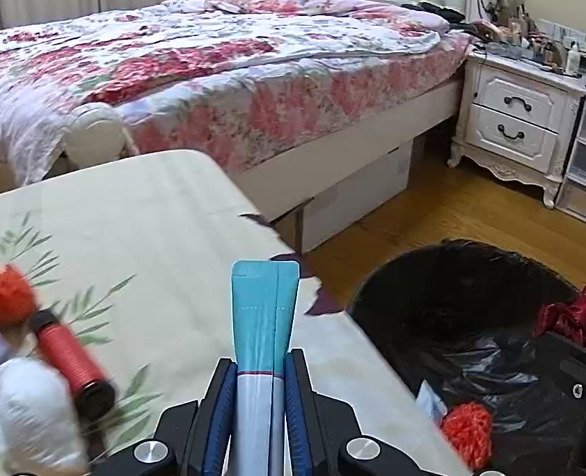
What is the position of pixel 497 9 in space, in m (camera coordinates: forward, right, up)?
(1.748, 1.043, 1.151)

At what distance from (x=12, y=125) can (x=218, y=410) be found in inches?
28.88

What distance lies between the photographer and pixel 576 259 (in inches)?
54.89

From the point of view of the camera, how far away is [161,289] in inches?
10.25

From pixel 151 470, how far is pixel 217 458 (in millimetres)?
17

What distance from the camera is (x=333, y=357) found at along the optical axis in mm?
228

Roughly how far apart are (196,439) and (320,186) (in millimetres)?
1118

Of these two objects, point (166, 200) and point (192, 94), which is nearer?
point (166, 200)

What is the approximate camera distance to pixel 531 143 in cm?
162.6

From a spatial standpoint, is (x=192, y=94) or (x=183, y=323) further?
(x=192, y=94)

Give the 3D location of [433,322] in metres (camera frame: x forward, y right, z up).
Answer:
(0.456, 0.159, -0.093)

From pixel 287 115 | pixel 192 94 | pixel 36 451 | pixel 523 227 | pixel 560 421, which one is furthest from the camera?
pixel 523 227

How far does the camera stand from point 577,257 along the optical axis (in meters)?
1.409

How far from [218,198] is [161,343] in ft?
0.542

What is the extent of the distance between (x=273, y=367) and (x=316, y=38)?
1.140 meters

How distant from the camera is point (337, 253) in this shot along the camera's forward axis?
137.4cm

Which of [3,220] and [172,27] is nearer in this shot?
[3,220]

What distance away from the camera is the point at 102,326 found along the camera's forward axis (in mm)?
230

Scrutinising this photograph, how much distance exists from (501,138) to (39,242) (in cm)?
186.5

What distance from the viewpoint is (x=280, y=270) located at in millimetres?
150

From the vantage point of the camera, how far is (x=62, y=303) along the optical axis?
243 millimetres

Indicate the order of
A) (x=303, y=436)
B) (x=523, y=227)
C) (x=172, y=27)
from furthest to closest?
1. (x=523, y=227)
2. (x=172, y=27)
3. (x=303, y=436)

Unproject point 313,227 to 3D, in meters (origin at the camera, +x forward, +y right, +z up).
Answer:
(1.329, 0.064, 0.031)
